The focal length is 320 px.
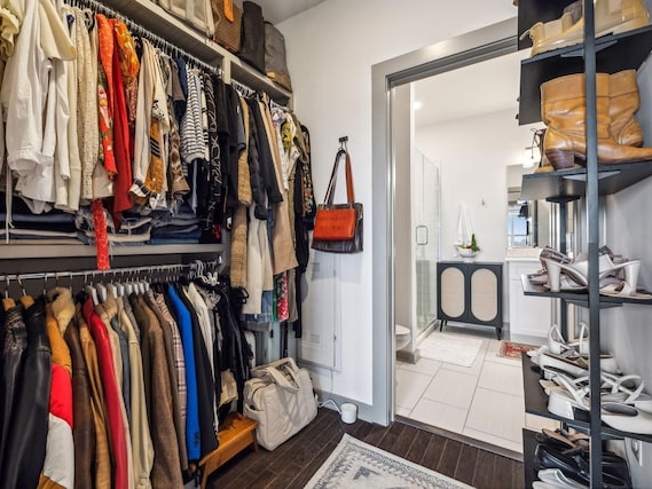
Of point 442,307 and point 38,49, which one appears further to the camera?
point 442,307

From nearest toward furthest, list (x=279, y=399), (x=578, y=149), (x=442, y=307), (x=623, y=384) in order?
(x=578, y=149), (x=623, y=384), (x=279, y=399), (x=442, y=307)

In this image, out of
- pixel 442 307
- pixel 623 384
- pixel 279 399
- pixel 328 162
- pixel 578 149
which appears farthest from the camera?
pixel 442 307

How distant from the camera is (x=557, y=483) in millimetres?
1020

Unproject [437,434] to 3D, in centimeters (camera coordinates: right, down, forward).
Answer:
(63, 109, 182)

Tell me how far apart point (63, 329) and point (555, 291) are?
5.05 ft

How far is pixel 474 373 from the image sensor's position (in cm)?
263

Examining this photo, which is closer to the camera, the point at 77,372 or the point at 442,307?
the point at 77,372

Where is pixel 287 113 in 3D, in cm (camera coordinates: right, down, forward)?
(-24, -80, 194)

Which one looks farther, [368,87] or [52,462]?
[368,87]

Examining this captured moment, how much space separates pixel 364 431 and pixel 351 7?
2.60 meters

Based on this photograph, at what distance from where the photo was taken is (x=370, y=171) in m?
1.93

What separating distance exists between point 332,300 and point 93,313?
51.5 inches

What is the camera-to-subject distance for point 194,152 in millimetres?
1304

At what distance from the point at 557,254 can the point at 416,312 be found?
2.21 meters

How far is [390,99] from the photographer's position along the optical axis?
193 cm

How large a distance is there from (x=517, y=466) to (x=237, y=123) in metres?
2.16

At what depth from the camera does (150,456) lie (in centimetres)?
114

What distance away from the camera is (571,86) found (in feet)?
2.89

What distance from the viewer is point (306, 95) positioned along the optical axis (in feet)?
7.19

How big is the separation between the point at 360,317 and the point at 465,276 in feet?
7.06

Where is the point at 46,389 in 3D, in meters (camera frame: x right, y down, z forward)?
(-0.79, 0.41, 0.88)

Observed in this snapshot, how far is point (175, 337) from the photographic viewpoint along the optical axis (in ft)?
4.19
